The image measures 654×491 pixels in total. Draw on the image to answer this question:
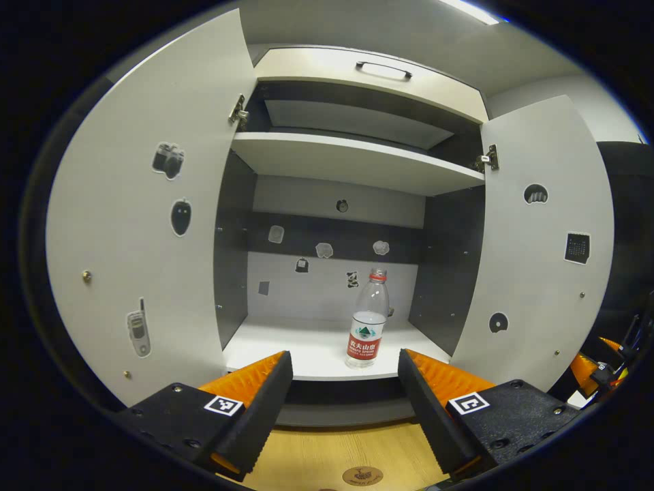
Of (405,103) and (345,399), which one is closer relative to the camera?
(405,103)

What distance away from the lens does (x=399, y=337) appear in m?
0.501

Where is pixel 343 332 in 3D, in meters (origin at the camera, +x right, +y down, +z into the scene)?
(0.039, 0.261, 0.533)

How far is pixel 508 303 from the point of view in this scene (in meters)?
0.244

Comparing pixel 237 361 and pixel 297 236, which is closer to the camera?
pixel 237 361

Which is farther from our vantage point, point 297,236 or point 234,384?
point 297,236

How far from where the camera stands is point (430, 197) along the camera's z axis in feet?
1.878

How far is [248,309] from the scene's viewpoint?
0.580m

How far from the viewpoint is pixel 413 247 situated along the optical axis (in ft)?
1.995

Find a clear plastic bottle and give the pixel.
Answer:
(368,321)

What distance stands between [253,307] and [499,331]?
0.599 m

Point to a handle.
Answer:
(383, 68)

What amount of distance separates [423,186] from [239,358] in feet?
1.972

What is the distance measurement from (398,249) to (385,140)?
14.82 inches

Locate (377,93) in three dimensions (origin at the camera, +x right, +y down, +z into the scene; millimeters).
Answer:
(89, -339, 320)

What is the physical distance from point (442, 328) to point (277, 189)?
58.7cm

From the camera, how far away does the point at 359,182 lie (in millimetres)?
551

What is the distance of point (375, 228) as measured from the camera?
594 millimetres

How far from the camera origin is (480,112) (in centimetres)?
29.7
